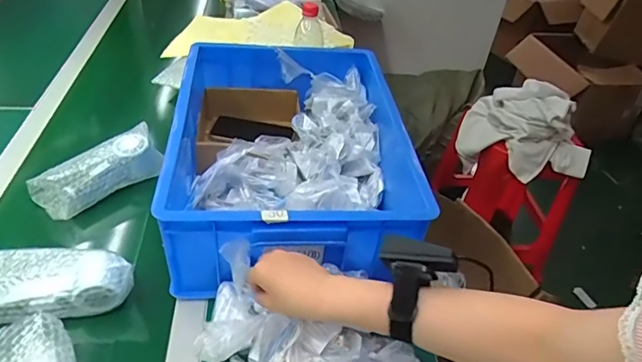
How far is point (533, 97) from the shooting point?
1341 mm

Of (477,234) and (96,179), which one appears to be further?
(477,234)

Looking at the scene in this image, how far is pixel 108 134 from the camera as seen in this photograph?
4.493 ft

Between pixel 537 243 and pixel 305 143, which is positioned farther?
pixel 537 243

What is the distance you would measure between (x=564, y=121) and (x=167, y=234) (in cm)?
116.8

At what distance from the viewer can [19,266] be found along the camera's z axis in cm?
59.5

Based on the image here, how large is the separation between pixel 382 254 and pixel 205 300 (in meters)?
0.306

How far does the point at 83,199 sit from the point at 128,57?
0.932 metres

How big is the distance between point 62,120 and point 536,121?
4.220ft

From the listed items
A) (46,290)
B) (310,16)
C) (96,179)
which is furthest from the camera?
(310,16)

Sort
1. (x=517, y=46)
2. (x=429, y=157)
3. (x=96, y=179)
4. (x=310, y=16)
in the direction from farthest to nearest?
1. (x=517, y=46)
2. (x=429, y=157)
3. (x=310, y=16)
4. (x=96, y=179)

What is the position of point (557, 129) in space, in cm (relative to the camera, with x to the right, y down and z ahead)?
(64.8, -14.0, 131.2)

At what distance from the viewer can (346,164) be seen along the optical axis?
83.6 centimetres

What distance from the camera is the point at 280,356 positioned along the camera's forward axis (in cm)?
54.9

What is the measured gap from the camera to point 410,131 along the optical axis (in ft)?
6.013

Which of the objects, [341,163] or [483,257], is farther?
[483,257]

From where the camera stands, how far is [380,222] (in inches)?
23.12

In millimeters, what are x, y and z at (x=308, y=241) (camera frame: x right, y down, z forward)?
(-15, 74, 582)

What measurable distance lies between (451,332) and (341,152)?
43.9cm

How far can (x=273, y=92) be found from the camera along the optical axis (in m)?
0.937

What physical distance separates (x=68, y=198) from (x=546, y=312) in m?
0.672

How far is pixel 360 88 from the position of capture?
0.886 meters

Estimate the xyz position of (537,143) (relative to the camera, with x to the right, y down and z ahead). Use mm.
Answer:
(601, -104, 1329)
